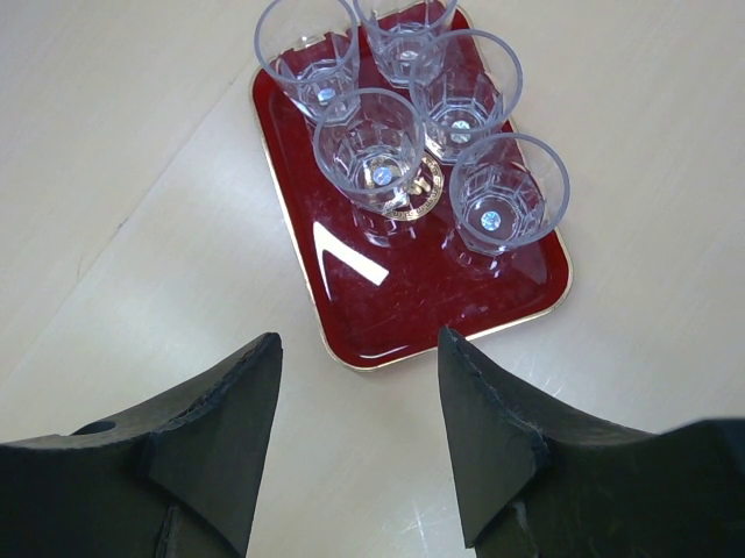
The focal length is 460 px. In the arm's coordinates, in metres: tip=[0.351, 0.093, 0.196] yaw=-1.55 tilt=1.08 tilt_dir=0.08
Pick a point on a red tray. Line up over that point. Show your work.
Red tray: pixel (391, 281)
Going straight down, the gripper lands at: (392, 359)
Error right in the image ≈ 0.000 m
Error up in the image ≈ 0.053 m
Image right, in the arm's axes = (cos(yaw), sin(yaw)) = (cos(-1.55), sin(-1.55)) = (0.021, -1.000)
Image up, in the arm's axes = (-sin(yaw), cos(yaw)) = (1.000, 0.021)
Move = error right * image right + error up * image up = 0.000 * (0.021, -1.000) + 0.053 * (1.000, 0.021) = (0.053, 0.001) m
Target = tip + move = (0.351, 0.093) + (0.053, 0.001) = (0.404, 0.094) m
Distance to move = sqrt(0.053^2 + 0.001^2) = 0.053 m
Lined up before the move (within 0.02 m)? 0.053 >= 0.02, so no
